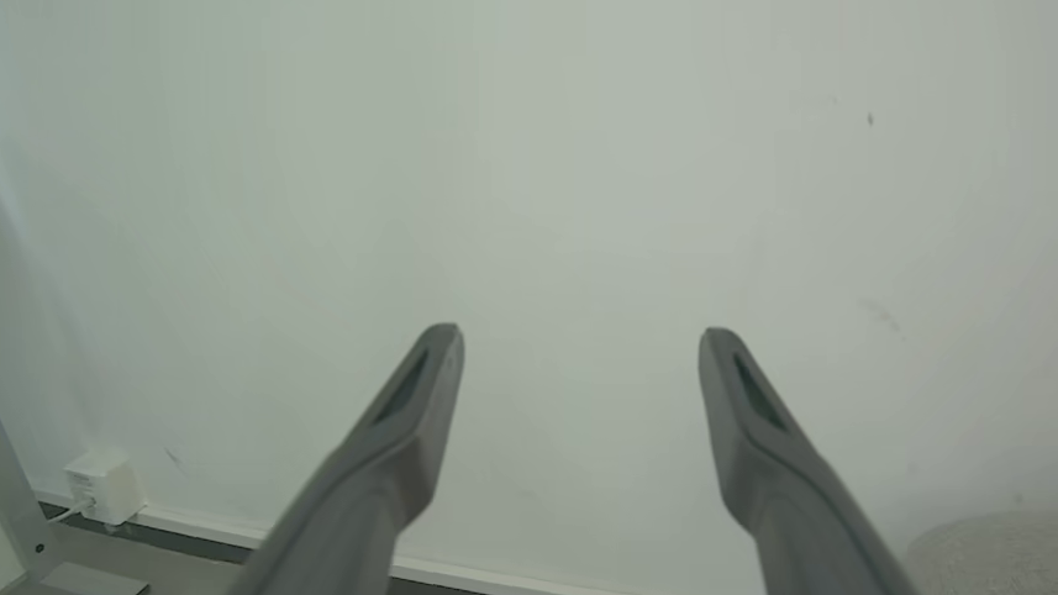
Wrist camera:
Report the depth value at the small white box. Give it in centimetres. Digits only. -> 85.3
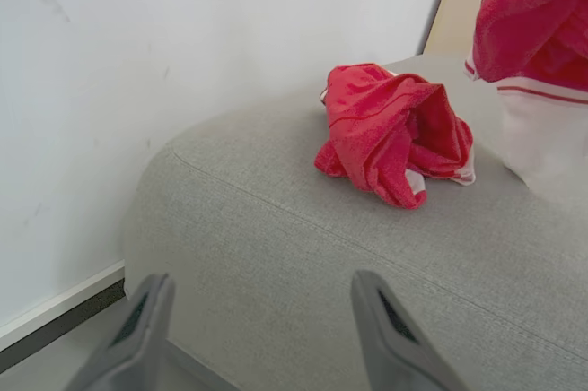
Report the depth value at the grey seat. Give it in centimetres. Digits only. -> 35.6
